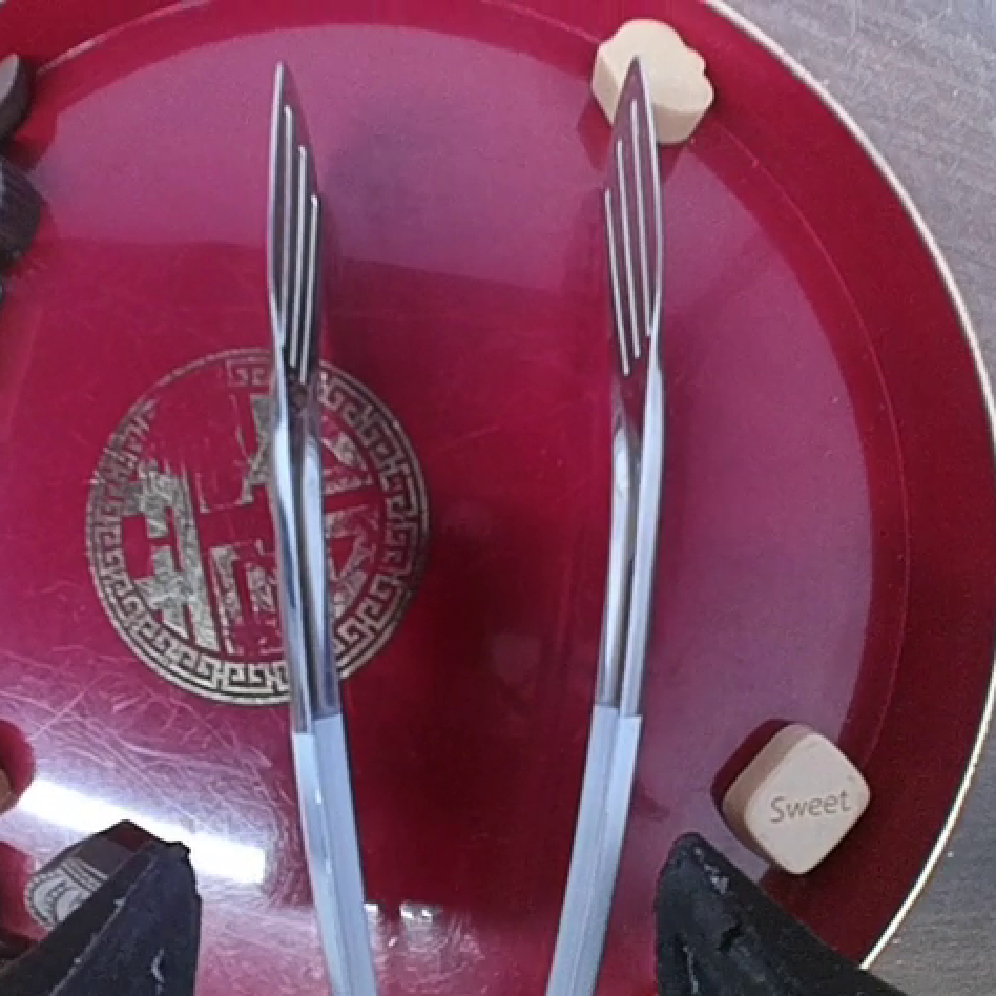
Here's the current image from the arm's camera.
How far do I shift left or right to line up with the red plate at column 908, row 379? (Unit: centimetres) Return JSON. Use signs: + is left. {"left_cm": -11}
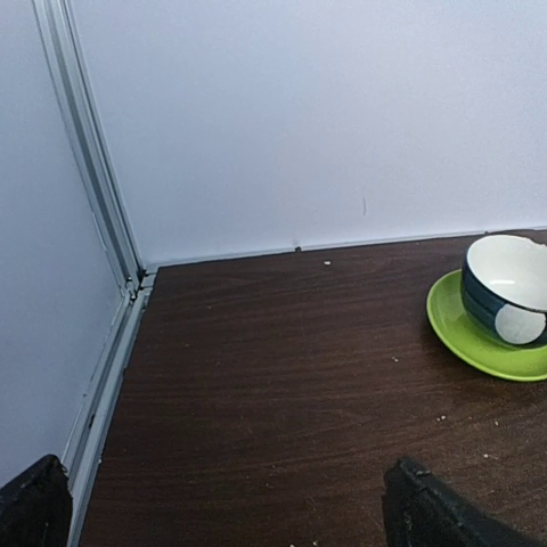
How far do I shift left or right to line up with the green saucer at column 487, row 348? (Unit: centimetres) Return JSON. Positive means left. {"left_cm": -22}
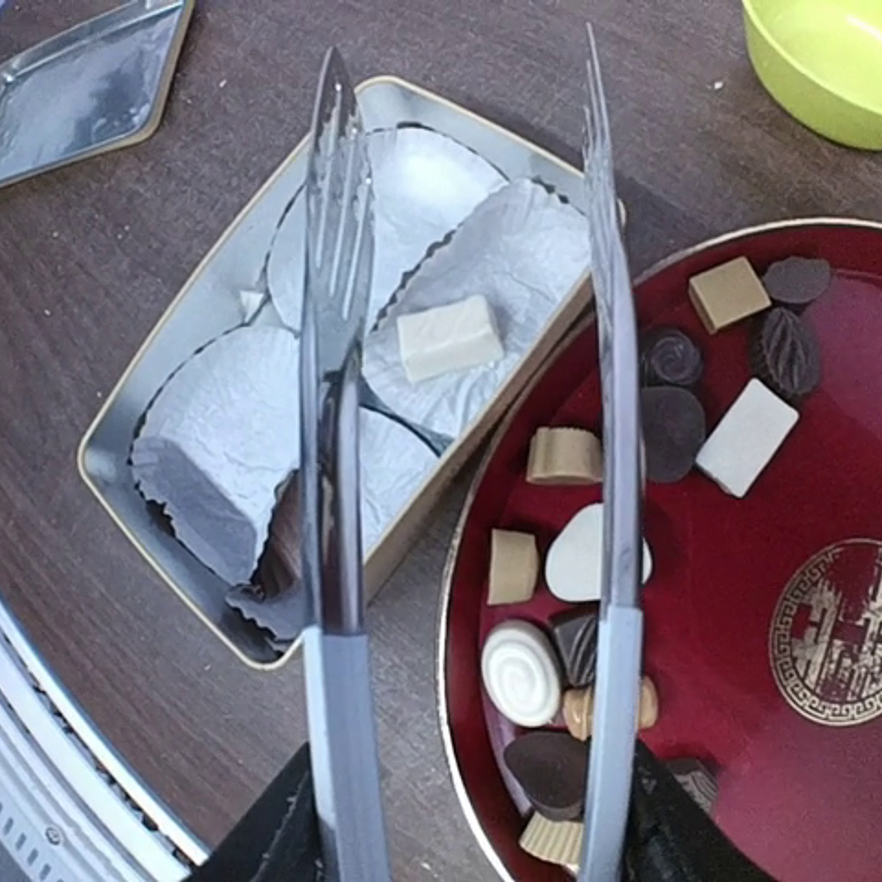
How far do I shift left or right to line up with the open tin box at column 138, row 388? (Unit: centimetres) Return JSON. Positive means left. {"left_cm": 13}
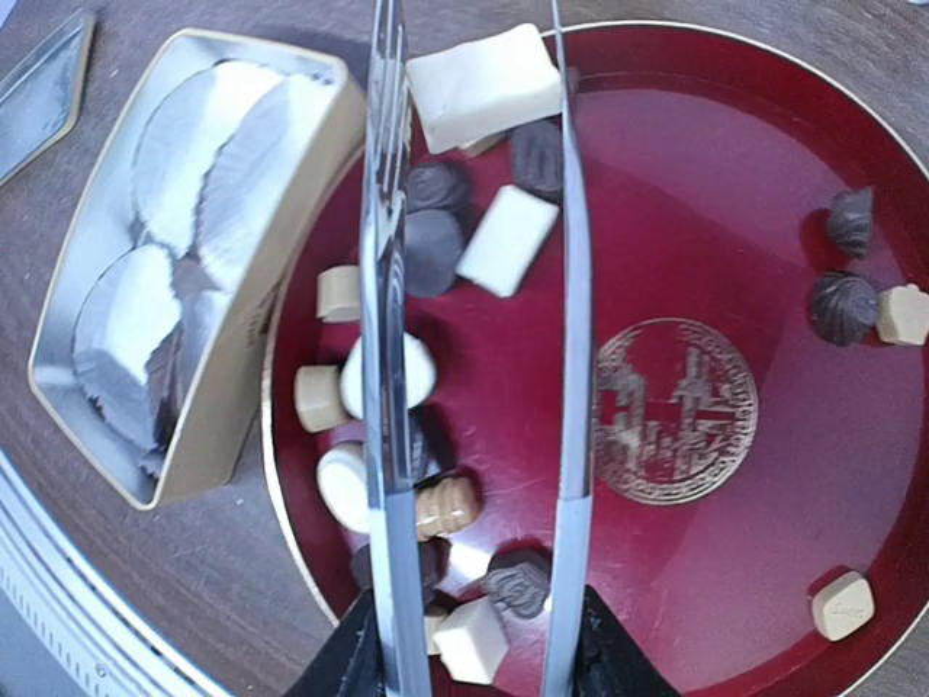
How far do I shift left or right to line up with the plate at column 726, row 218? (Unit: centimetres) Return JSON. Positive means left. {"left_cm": -10}
